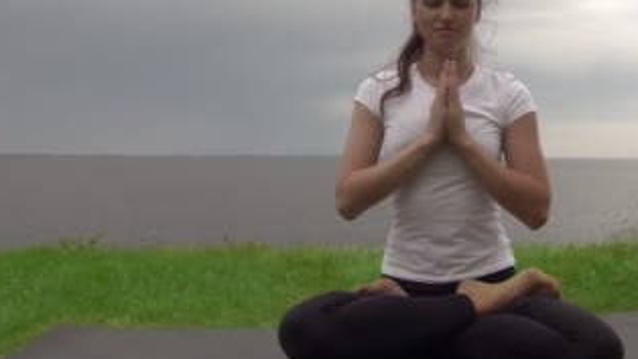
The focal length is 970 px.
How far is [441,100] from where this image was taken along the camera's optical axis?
3.40 metres

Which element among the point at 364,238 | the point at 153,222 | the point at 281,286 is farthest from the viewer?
the point at 153,222

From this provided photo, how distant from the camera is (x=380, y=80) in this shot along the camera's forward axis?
148 inches

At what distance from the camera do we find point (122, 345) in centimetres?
438

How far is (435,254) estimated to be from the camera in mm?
3591

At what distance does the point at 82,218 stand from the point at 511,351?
144 ft

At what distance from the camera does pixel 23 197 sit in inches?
2708

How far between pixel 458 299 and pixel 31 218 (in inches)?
1779

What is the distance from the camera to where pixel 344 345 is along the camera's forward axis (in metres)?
3.48

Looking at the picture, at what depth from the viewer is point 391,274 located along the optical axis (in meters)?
3.69

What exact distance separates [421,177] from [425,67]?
0.46 m

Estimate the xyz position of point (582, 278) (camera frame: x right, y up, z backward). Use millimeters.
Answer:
(1555, -592, -5599)

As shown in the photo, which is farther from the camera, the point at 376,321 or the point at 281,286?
the point at 281,286

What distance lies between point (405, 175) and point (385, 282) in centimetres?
47

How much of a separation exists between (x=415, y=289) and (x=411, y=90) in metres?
0.76

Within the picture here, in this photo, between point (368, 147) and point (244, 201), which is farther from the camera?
point (244, 201)

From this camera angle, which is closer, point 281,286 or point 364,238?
point 281,286

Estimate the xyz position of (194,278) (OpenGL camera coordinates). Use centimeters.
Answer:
(-77, -62, -620)

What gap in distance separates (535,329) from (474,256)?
1.26 ft

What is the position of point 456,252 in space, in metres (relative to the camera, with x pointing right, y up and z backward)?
(0.51, -0.27, -3.58)

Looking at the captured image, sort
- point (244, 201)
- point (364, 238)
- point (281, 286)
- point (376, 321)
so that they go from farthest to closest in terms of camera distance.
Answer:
point (244, 201)
point (364, 238)
point (281, 286)
point (376, 321)

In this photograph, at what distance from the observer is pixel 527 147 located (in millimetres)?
3558

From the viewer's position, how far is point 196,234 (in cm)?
3501
